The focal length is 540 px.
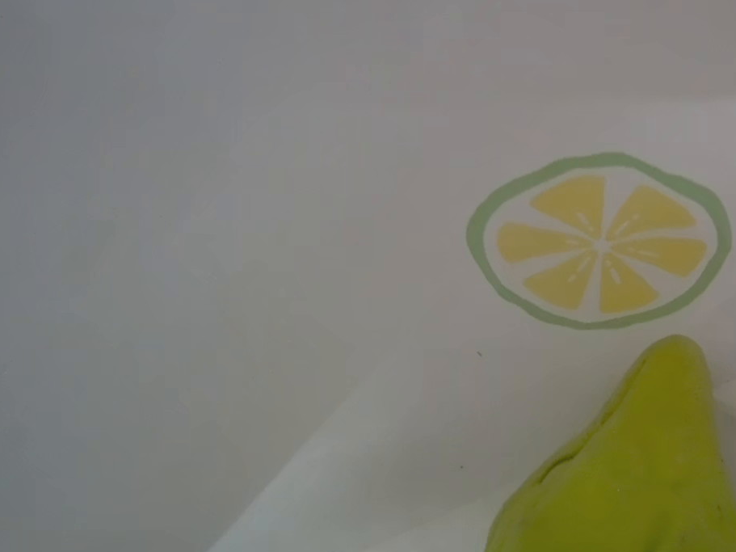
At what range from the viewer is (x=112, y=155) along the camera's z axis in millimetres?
275

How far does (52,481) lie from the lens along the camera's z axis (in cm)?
22.6

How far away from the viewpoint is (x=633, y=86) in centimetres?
18.4

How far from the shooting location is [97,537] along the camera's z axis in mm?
211

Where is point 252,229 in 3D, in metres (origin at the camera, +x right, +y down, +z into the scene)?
(-0.039, -0.016, 0.229)

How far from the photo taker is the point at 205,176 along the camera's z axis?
0.25m

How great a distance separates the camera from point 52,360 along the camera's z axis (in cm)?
24.5

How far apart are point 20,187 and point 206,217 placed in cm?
9.2

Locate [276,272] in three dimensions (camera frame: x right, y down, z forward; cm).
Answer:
(-2.9, -0.1, 21.8)

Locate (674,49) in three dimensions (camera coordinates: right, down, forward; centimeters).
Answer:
(11.3, -8.2, 18.2)

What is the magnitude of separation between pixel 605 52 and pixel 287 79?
13.3 cm

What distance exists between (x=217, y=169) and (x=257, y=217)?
0.03 m

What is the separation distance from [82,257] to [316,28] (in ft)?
0.41

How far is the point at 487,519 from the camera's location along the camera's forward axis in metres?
0.16

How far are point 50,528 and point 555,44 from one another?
23.4cm

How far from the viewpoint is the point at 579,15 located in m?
0.20

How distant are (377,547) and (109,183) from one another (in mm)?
181

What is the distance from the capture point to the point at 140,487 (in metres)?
0.21
